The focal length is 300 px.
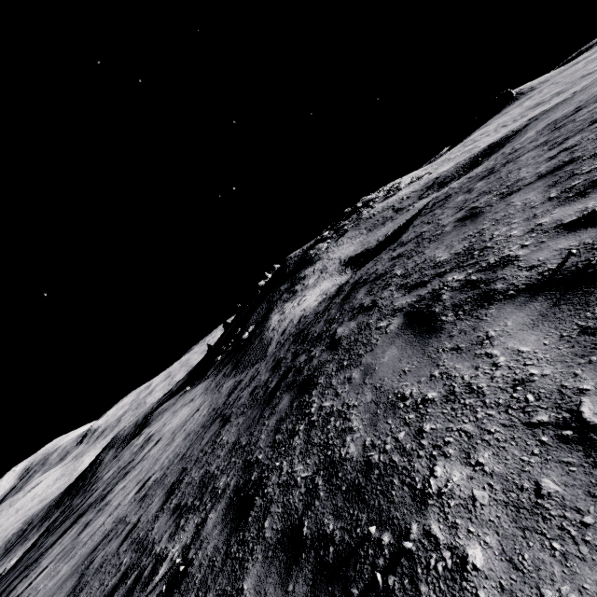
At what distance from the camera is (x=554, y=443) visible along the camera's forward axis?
59.5 inches

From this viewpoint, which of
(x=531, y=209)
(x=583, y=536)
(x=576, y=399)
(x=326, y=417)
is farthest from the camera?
(x=531, y=209)

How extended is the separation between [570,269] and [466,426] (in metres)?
1.79

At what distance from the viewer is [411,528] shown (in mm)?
1670

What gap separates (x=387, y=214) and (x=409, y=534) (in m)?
30.8

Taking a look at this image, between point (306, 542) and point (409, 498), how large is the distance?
945 mm

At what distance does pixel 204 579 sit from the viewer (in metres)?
2.90

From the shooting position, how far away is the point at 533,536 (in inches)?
49.7

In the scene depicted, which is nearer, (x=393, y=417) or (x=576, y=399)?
(x=576, y=399)

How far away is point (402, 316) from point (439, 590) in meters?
3.43

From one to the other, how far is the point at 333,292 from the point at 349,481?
11.4 meters

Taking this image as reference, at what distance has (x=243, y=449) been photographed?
17.1 ft

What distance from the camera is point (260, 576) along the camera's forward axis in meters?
2.32

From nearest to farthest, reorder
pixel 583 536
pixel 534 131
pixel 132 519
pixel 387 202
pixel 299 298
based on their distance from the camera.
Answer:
pixel 583 536 < pixel 132 519 < pixel 534 131 < pixel 299 298 < pixel 387 202

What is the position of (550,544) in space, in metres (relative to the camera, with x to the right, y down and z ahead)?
(1.02, 0.99, 1.20)

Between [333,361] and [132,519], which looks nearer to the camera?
[333,361]

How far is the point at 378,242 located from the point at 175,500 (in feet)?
66.4

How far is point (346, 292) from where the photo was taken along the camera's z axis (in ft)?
34.2

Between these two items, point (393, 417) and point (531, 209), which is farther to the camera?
point (531, 209)

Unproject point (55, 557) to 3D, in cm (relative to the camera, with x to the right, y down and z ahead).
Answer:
(-733, 780, 900)

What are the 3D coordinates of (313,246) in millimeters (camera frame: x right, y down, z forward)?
(2093, -7040, 40594)

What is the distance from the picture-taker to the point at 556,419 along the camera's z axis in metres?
1.61

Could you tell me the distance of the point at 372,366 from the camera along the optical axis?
3.80 m
